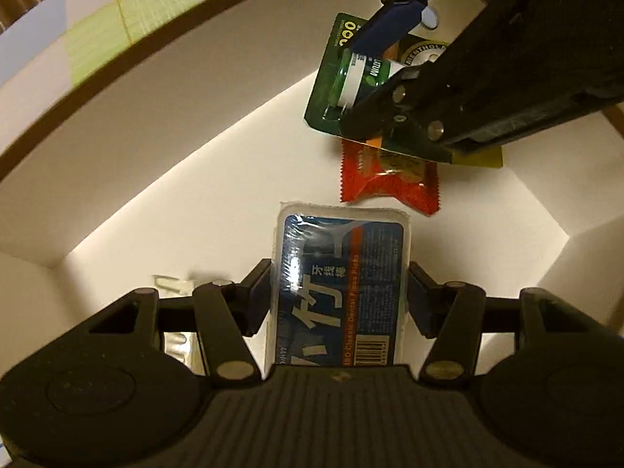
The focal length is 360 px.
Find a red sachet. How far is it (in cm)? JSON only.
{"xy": [370, 171], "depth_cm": 22.1}
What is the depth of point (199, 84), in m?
0.195
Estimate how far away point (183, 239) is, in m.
0.223
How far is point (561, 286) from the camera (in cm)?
19.2
